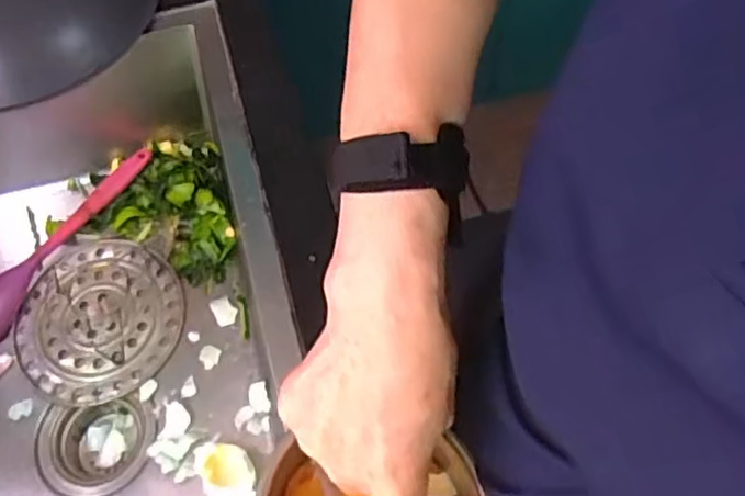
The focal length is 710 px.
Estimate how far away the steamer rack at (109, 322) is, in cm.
71.4
